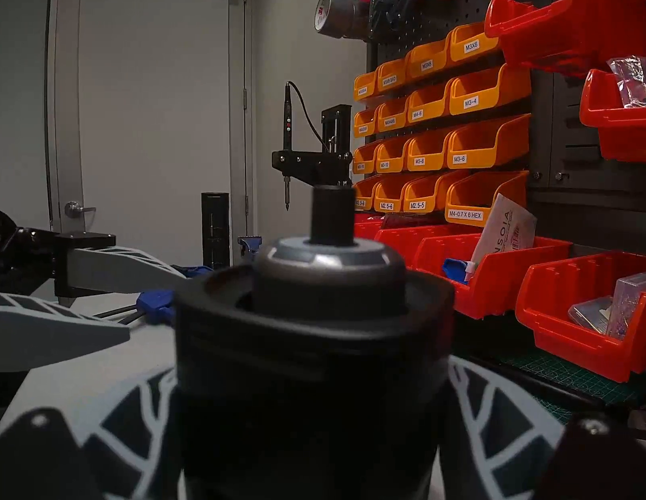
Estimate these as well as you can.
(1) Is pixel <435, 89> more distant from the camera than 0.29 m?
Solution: yep
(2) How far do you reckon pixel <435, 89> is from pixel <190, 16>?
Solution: 2.11 m
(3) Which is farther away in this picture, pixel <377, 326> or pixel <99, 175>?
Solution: pixel <99, 175>
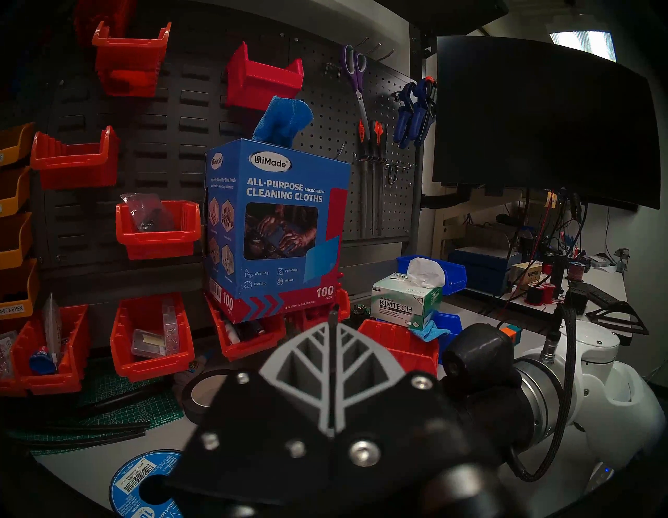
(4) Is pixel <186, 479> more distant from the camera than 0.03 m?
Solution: yep
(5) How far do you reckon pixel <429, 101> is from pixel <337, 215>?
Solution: 0.47 m
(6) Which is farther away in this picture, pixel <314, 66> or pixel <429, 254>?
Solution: pixel <429, 254>
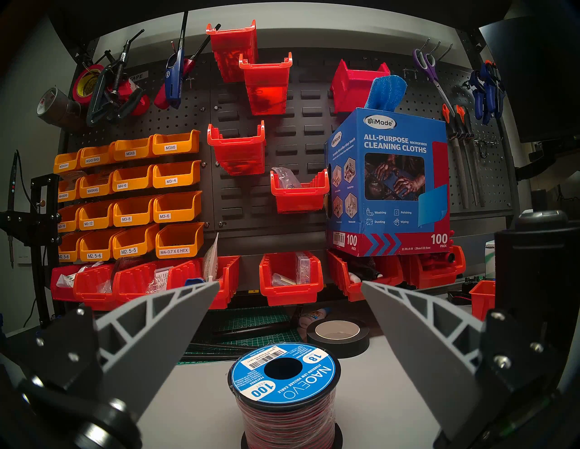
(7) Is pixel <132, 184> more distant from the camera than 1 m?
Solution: nope
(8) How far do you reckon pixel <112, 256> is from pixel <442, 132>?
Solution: 0.72 m
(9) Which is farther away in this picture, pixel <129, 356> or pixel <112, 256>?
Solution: pixel <112, 256>
